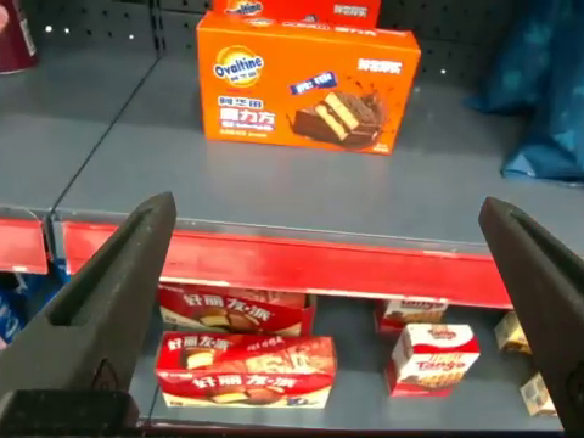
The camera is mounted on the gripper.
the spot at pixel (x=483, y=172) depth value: 14 in.
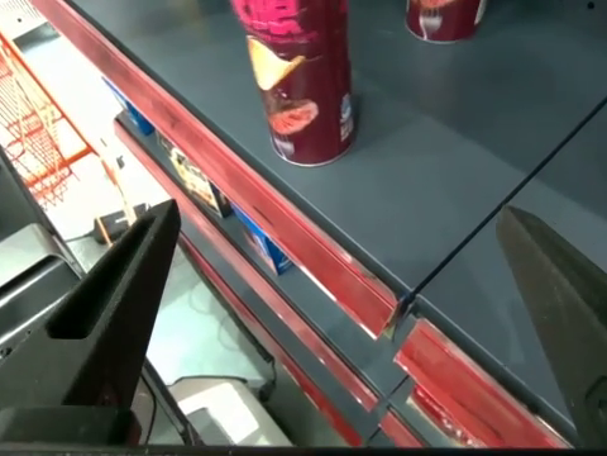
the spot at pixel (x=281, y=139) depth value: 12 in.
